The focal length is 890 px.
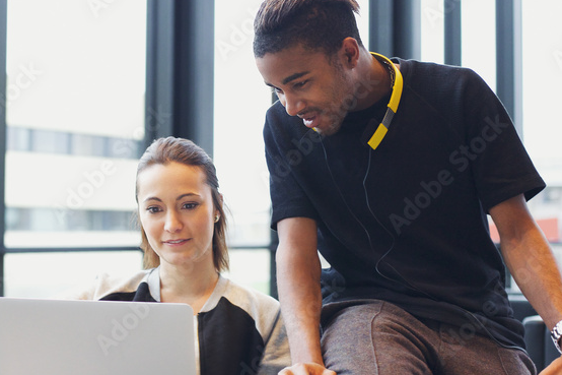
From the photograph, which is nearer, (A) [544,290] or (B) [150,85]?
(A) [544,290]

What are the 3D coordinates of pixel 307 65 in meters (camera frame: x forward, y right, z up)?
(1.69, 0.05, 0.23)

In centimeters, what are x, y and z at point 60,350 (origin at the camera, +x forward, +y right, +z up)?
(154, -38, -28)

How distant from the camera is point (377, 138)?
1790 millimetres

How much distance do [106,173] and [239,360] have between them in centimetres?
282

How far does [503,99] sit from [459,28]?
31.1 inches

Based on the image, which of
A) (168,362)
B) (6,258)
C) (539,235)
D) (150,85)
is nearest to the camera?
(168,362)

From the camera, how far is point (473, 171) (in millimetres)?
1809

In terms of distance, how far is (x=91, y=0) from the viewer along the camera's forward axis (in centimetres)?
441

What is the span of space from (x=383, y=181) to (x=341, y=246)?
17cm

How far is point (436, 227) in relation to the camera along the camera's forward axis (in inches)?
71.0

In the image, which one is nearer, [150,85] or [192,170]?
[192,170]

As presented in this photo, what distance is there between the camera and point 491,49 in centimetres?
768

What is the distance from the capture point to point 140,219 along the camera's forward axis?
197cm

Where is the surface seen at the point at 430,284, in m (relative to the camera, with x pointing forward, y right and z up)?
(1.78, 0.29, -0.19)

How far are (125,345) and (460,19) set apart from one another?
627cm

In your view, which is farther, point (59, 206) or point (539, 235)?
point (59, 206)

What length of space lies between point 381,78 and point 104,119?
2.90 m

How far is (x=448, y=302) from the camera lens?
1.78m

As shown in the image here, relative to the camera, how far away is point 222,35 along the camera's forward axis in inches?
196

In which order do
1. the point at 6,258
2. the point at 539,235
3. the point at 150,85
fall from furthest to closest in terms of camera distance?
the point at 150,85, the point at 6,258, the point at 539,235

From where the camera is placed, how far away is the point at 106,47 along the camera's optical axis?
4.48m

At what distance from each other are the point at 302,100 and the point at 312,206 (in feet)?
0.83
